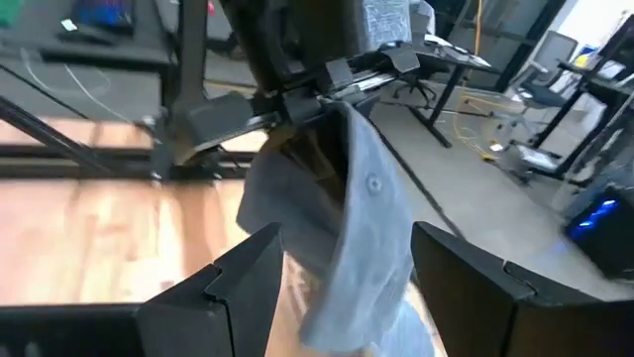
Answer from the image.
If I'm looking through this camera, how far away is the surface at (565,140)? Close to 11 ft.
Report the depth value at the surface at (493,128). Its depth is about 12 ft.
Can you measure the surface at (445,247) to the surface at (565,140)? Roughly 14 ft.
